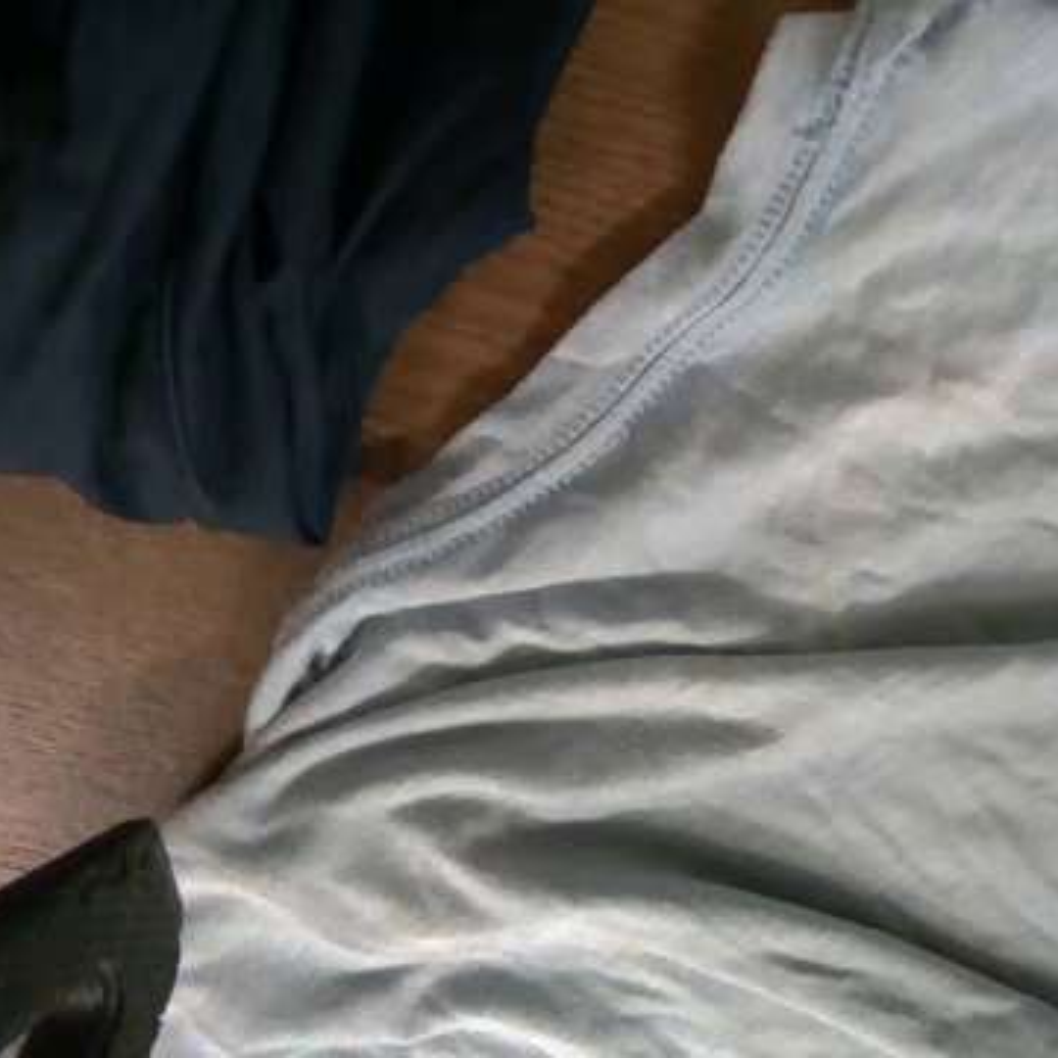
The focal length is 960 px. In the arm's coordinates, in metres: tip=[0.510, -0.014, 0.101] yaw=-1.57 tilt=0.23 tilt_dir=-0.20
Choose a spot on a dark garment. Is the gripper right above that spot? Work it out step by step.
Dark garment: pixel (98, 218)
Going straight down, the gripper lands at: (619, 580)
Offset right in the image ≈ -0.078 m
Offset up in the image ≈ 0.067 m
Image right, in the arm's axes = (cos(yaw), sin(yaw)) = (cos(-1.57), sin(-1.57)) = (0.001, -1.000)
Image up, in the arm's axes = (-sin(yaw), cos(yaw)) = (1.000, 0.001)
Move = offset right × image right + offset up × image up = -0.078 × (0.001, -1.000) + 0.067 × (1.000, 0.001) = (0.067, 0.078) m
New position = tip + move = (0.510, -0.014) + (0.067, 0.078) = (0.577, 0.064) m
Distance to move = √(0.067² + 0.078²) = 0.103 m
Lined up (within 0.02 m)? 0.103 ≥ 0.02, so no
